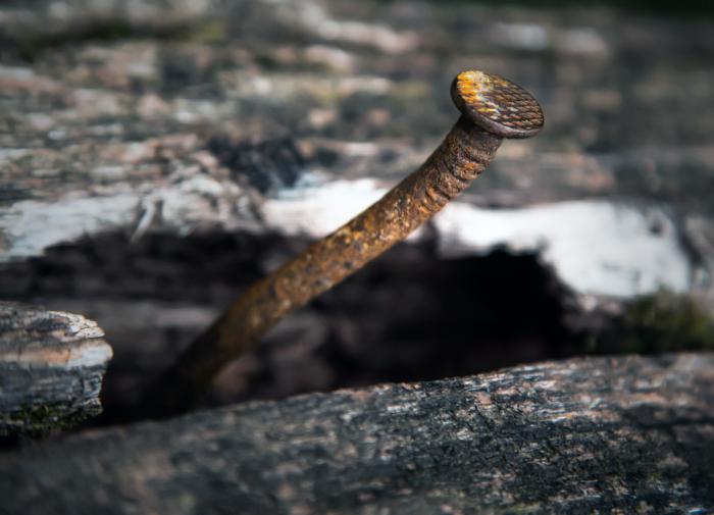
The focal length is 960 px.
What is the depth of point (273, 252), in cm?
11.8
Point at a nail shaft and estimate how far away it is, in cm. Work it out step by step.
Location: (333, 259)
Endpoints: (158, 397), (541, 121)
Span in the image = sqrt((541 - 158)^2 + (397 - 121)^2) = 472 px
Actual span ≈ 4.7 cm
Depth = focal length * actual span / span in the image = 960 * 4.7 / 472 = 9.6 cm
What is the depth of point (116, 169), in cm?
10.9
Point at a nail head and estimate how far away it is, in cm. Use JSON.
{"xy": [497, 104], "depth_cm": 8.7}
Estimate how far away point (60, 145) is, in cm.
11.0
